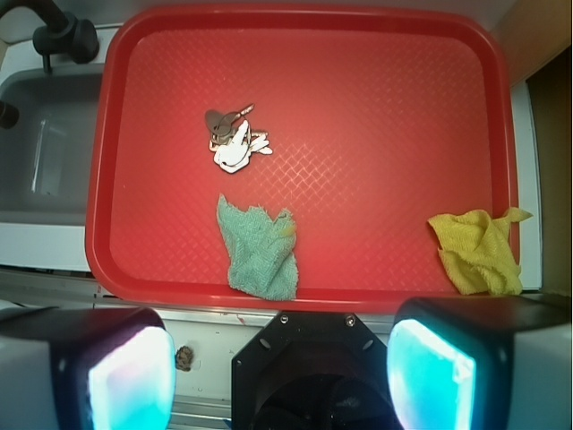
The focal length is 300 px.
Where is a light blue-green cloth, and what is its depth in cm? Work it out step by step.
Pixel: (260, 249)
Endpoints: (255, 207), (260, 297)
Size in the image = sqrt((260 - 255)**2 + (297 - 207)**2) = 90 px
True size ~ 8.1 cm
Depth = focal length * true size / size in the image = 300 * 8.1 / 90 = 27.0 cm
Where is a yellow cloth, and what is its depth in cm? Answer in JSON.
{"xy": [477, 251], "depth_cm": 26.1}
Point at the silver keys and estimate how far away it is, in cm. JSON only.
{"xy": [235, 142], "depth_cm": 28.6}
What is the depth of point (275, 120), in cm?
28.8
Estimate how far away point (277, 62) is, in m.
0.293
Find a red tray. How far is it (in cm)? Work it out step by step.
Pixel: (384, 107)
Endpoints: (94, 151), (515, 164)
Size in the image = sqrt((515 - 94)**2 + (164 - 151)**2) = 421 px
True size ~ 41.0 cm
Depth = focal length * true size / size in the image = 300 * 41.0 / 421 = 29.2 cm
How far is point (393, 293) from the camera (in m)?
0.266
